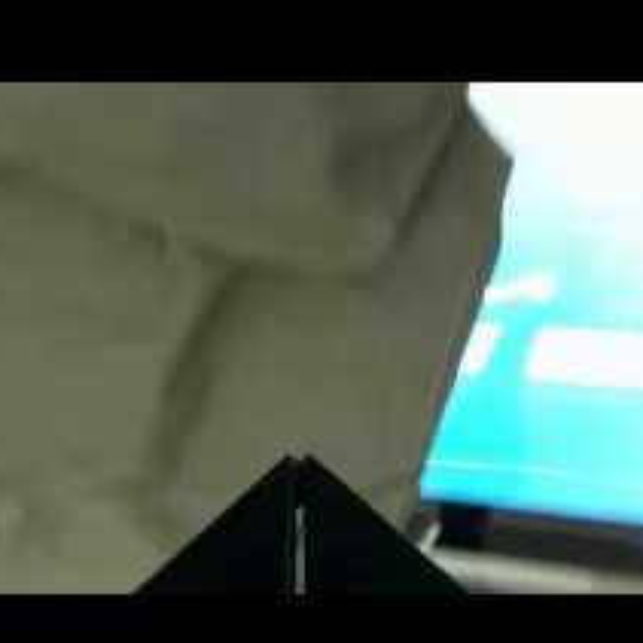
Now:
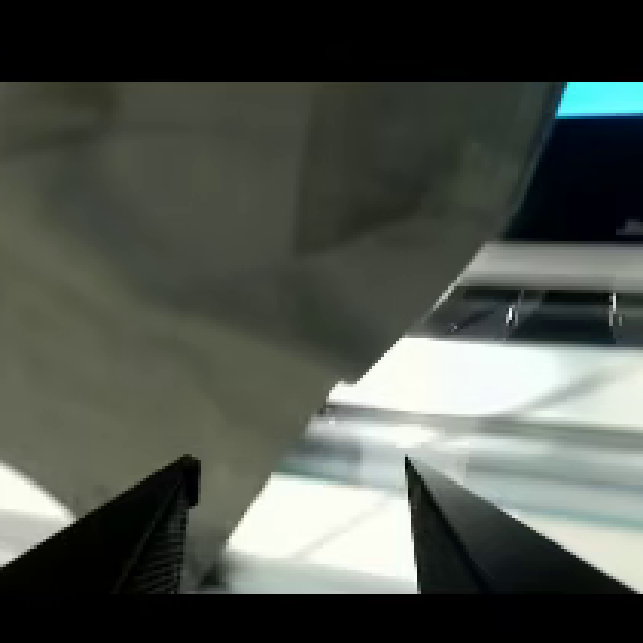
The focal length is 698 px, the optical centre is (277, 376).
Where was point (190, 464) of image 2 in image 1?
on the gripper
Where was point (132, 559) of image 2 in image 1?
on the gripper
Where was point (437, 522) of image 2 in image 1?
on the gripper
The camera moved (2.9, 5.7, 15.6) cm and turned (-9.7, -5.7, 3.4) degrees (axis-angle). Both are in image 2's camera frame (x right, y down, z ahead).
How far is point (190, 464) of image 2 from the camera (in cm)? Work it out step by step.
Match in image 1: it moves with the camera, so can't triangulate
Depth by eye ≈ 15.8 cm
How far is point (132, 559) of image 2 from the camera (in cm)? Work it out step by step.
Match in image 1: it moves with the camera, so can't triangulate
Depth by eye ≈ 11.8 cm
